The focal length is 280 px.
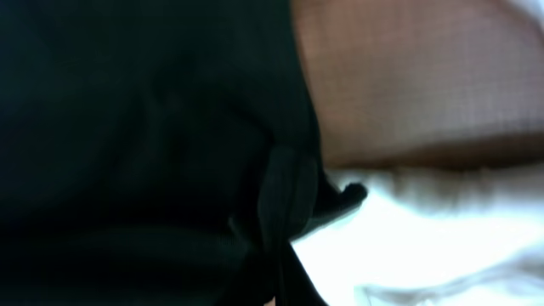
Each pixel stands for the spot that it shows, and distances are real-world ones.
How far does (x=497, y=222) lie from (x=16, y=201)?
29.6 cm

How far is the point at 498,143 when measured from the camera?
138mm

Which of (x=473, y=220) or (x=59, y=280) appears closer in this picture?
(x=473, y=220)

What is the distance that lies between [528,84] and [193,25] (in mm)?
156

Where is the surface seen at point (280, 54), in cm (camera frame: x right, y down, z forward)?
(0.5, -4.7, 13.3)

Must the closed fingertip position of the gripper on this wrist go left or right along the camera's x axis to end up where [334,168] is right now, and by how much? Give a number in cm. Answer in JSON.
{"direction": "right", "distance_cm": 3.7}

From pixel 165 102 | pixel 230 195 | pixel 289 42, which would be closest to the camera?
pixel 289 42

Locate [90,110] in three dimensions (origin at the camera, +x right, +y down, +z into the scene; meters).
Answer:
(-0.104, -0.024, 0.159)

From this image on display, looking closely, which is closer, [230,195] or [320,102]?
[320,102]

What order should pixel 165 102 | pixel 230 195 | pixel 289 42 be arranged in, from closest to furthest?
pixel 289 42, pixel 165 102, pixel 230 195

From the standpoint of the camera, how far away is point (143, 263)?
19.2 cm

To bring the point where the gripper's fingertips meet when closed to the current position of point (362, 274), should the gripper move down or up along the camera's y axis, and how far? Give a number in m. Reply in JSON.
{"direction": "down", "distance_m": 0.046}

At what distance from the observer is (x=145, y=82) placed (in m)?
0.15

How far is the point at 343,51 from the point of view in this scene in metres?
0.13

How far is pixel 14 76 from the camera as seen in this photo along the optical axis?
155 millimetres

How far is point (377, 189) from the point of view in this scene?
14.7 centimetres

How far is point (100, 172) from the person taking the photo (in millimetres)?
177

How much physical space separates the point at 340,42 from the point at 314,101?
0.099ft

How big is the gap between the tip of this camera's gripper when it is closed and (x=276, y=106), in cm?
7.8

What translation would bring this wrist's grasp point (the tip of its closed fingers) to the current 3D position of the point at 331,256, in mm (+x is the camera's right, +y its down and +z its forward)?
(41, 32, 83)

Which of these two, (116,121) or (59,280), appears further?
(59,280)

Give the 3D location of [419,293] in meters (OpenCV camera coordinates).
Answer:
(0.098, 0.092, 0.178)

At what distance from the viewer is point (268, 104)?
0.479ft

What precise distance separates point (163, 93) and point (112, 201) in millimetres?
89

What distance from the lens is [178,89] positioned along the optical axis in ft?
0.48

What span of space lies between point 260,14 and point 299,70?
0.03 m

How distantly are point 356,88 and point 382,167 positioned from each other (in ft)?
0.16
